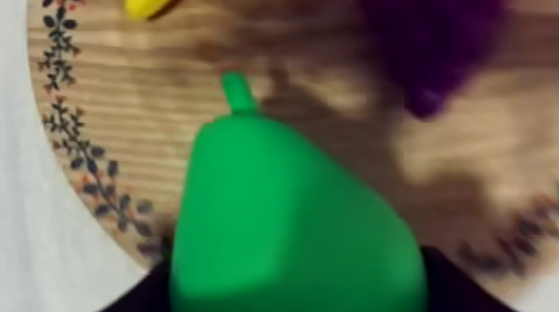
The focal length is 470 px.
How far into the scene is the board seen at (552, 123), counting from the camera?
17.0 cm
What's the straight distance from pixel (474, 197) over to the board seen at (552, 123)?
4.7 cm
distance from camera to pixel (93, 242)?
20.7 cm
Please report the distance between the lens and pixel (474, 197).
17.8 cm
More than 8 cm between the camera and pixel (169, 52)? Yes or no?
yes
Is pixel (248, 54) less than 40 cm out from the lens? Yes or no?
yes
